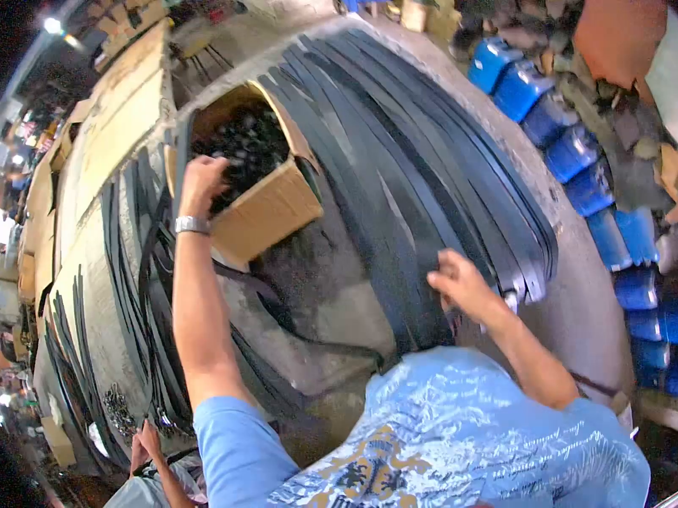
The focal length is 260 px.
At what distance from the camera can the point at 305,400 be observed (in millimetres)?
575

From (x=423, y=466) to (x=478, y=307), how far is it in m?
0.233

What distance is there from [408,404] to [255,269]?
528mm

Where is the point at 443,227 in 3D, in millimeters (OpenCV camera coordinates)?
(241, -65, 569)

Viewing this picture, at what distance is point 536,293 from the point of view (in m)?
0.524

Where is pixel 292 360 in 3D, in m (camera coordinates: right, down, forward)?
(-0.123, 0.266, 0.611)

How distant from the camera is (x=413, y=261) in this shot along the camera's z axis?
57.0 centimetres

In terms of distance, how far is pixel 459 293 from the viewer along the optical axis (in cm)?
34.4

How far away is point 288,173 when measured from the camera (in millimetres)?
398

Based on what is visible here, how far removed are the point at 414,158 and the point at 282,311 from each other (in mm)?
512

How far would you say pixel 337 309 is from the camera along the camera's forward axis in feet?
1.967

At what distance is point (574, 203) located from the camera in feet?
3.799

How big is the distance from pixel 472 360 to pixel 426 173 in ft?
1.462

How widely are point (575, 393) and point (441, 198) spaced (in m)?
0.507

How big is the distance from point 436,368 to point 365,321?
0.771 feet

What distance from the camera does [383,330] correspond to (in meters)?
0.558

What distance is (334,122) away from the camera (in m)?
0.674

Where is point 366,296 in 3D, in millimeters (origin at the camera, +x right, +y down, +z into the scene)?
(63, 98, 586)
